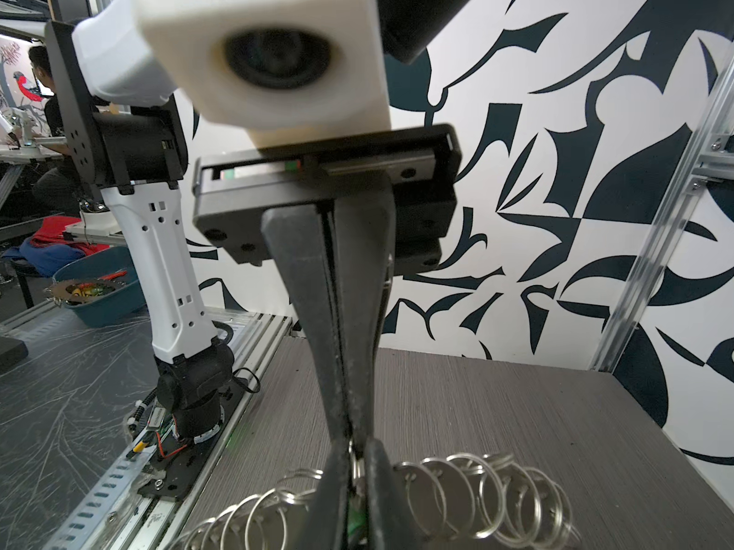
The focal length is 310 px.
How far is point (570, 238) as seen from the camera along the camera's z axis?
63.1 cm

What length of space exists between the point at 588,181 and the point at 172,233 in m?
0.693

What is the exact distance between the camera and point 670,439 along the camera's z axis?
555 millimetres

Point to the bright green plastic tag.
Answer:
(353, 524)

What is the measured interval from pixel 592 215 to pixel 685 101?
20.3 centimetres

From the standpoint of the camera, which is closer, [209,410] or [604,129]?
[209,410]

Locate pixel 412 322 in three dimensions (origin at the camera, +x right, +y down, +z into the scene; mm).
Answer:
(105, 108, 734)

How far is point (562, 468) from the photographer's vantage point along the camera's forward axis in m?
0.458

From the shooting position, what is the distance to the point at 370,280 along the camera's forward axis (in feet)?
0.335

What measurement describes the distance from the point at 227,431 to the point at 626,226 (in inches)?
31.40

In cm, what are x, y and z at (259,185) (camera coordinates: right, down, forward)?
(-3.9, -3.0, 11.0)

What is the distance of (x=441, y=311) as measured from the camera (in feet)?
2.351

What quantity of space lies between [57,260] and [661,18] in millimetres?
1828

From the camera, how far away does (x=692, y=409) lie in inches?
20.70

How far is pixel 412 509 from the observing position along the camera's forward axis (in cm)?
6.3

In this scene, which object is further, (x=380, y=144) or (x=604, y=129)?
(x=604, y=129)

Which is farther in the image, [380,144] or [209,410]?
[209,410]

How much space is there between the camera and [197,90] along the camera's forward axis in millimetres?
54
